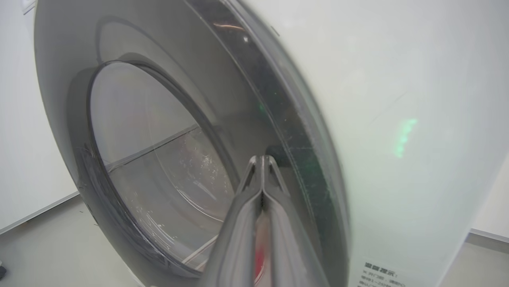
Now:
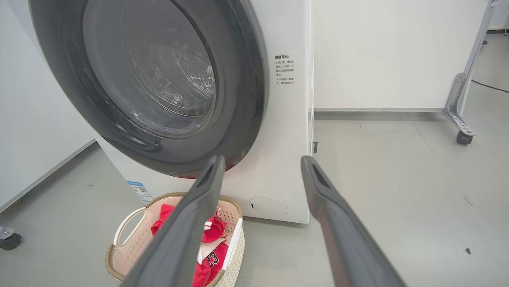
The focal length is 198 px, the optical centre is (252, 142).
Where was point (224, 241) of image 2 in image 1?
out of view
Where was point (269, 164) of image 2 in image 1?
out of view
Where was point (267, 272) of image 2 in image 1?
out of view
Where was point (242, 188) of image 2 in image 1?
out of view
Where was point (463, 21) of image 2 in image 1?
out of view
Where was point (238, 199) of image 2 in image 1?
out of view
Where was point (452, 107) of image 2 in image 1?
out of view
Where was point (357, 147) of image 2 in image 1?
out of view
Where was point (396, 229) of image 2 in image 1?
out of view
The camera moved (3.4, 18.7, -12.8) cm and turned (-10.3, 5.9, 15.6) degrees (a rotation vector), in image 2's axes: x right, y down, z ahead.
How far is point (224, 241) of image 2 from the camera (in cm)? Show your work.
Match in image 1: out of view, so can't triangulate
Estimated depth ≈ 50.6 cm
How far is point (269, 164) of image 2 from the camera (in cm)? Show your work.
Match in image 1: out of view, so can't triangulate
Estimated depth ≈ 40.0 cm
